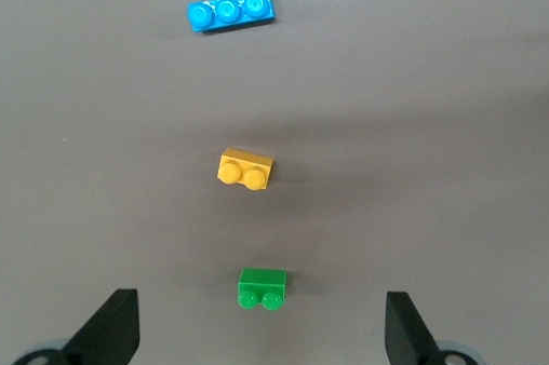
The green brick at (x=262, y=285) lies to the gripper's left.
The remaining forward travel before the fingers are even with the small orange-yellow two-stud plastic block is 350 millimetres.
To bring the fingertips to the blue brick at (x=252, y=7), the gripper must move 32 millimetres left, 183 millimetres up and 310 millimetres forward.
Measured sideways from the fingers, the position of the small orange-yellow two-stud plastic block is 45 millimetres left.
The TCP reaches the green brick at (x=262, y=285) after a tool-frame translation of 29 millimetres left, 165 millimetres down and 383 millimetres forward.
